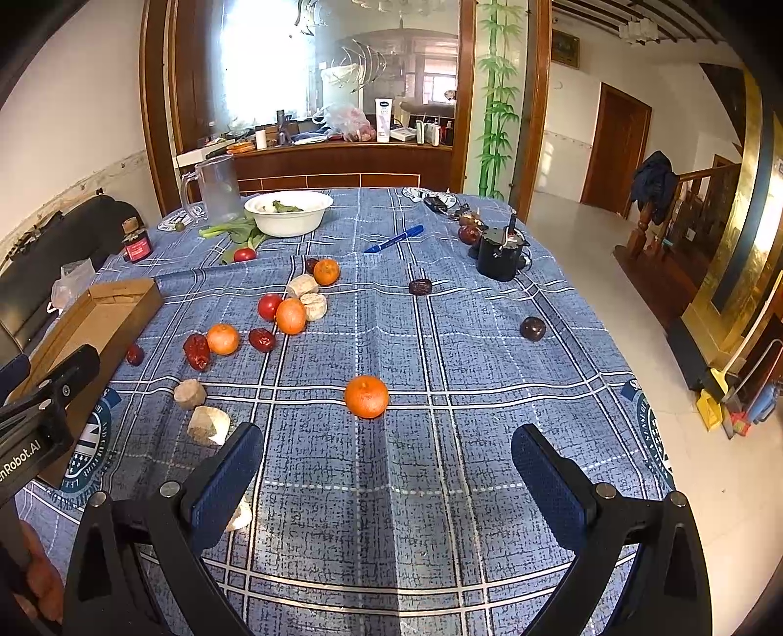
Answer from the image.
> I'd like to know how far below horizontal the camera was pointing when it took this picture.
39°.
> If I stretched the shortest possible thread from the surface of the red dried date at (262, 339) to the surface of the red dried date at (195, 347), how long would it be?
41mm.
